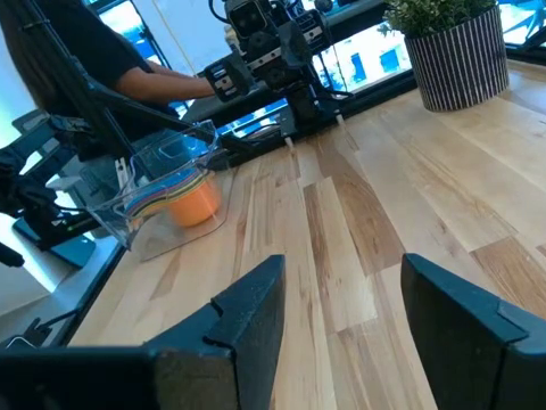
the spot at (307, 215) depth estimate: 47 centimeters.
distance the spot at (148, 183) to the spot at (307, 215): 22 centimeters.
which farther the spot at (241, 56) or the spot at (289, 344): The spot at (241, 56).
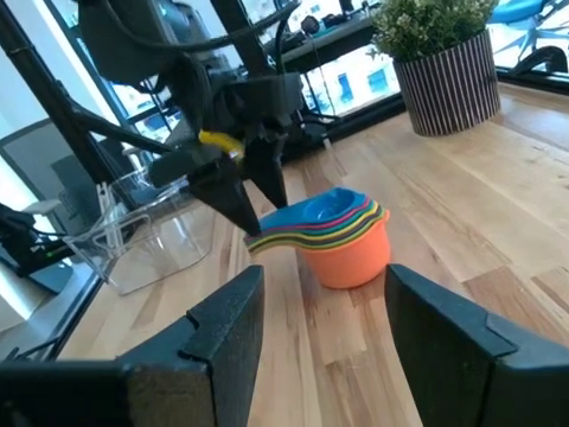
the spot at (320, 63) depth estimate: 112 centimeters.
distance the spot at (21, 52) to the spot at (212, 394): 78 centimeters.
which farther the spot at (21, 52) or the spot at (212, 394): The spot at (21, 52).
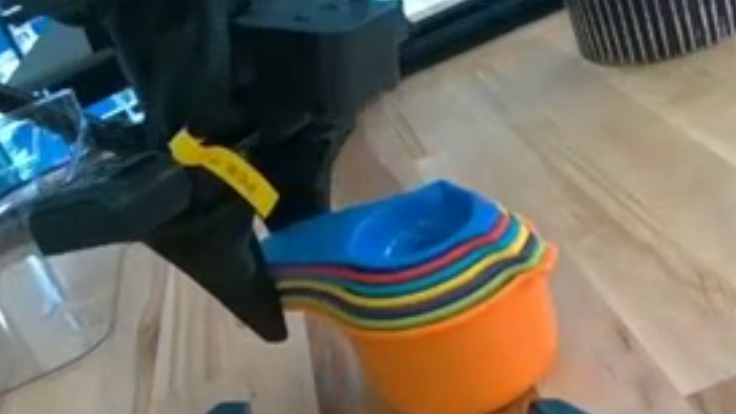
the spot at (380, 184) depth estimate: 57 centimeters.
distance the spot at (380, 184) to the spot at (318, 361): 18 centimeters.
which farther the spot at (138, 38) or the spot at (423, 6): The spot at (423, 6).
